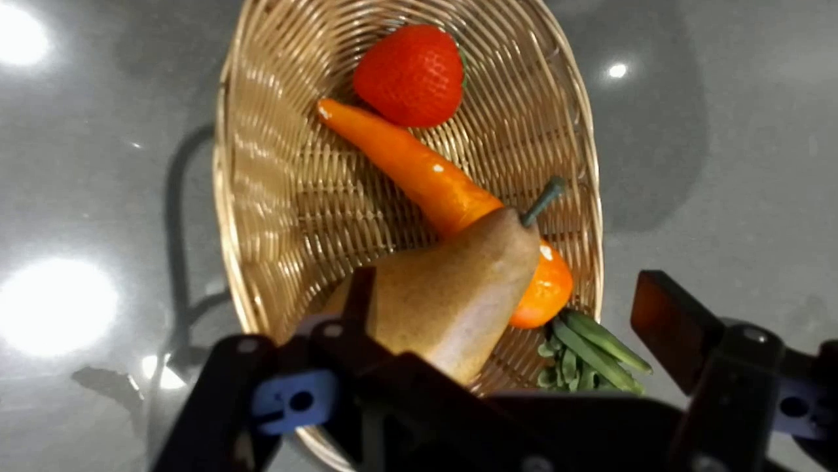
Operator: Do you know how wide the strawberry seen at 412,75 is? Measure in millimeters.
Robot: I'd estimate 47 mm.
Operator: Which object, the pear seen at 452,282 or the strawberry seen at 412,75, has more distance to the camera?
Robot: the strawberry
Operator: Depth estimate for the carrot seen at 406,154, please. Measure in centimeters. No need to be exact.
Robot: 21 cm.
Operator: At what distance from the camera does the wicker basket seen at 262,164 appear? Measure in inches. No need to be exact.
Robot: It's about 8 in away.
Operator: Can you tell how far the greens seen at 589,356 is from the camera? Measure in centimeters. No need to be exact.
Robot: I'd say 20 cm.
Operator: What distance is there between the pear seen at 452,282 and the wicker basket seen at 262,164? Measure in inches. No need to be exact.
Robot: It's about 4 in.
